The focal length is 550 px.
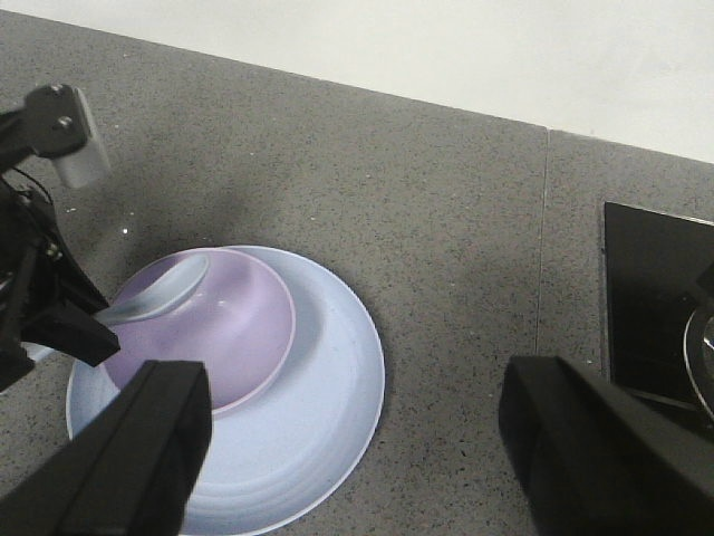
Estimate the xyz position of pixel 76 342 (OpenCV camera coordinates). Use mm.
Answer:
(-157, 51, 309)

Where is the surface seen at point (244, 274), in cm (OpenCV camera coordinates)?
(-8.9, 1.8, 42.9)

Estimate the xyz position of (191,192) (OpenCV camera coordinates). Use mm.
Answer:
(-163, -56, 535)

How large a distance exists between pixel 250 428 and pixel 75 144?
0.231 meters

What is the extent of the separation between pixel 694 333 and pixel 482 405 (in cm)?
19.7

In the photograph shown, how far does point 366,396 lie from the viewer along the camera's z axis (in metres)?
0.404

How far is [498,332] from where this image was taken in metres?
0.468

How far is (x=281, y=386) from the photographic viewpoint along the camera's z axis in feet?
1.365

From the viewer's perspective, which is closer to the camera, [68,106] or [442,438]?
[68,106]

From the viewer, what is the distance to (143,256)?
1.595 feet

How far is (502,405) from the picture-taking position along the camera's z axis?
0.115m

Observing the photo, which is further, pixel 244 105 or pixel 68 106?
pixel 244 105

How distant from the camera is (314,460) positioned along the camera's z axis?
1.252 ft

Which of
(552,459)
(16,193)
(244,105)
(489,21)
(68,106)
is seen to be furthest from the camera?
(244,105)

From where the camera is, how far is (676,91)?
1.864ft

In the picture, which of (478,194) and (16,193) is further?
(478,194)

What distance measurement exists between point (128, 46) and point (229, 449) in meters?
0.511

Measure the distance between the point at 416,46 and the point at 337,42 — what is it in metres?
0.089

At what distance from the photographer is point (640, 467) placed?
0.079 m

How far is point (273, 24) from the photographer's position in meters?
0.619

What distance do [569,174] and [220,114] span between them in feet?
1.254

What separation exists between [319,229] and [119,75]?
12.52 inches

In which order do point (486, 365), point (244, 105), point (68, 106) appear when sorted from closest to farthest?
point (68, 106), point (486, 365), point (244, 105)
